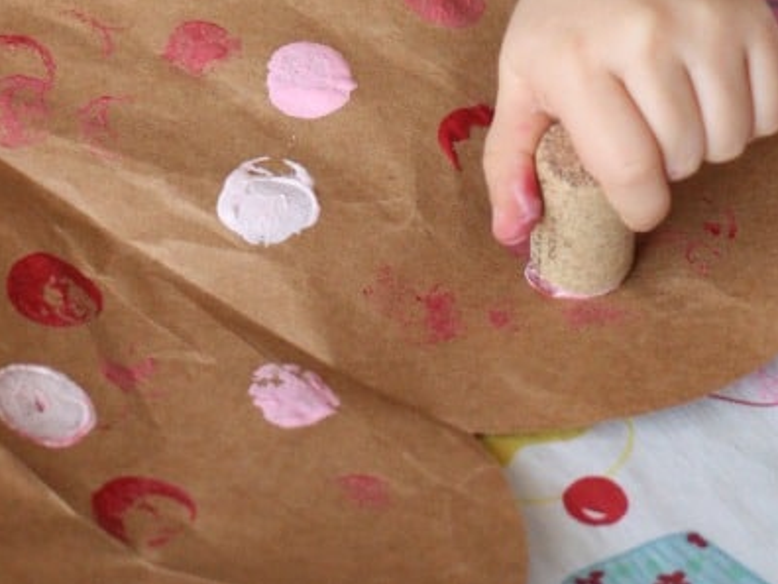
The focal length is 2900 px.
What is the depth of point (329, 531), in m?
0.621
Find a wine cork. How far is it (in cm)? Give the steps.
Position in the image: (574, 227)
Edges: (553, 126), (590, 295)
Size in pixels = √((590 - 553)² + (295 - 126)²) = 173 px
Real size ≈ 4.0 cm
Depth = focal length × real size / size in pixels = 2900 × 4.0 / 173 = 67.1 cm
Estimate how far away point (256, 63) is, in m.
0.717
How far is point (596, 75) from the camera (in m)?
0.667
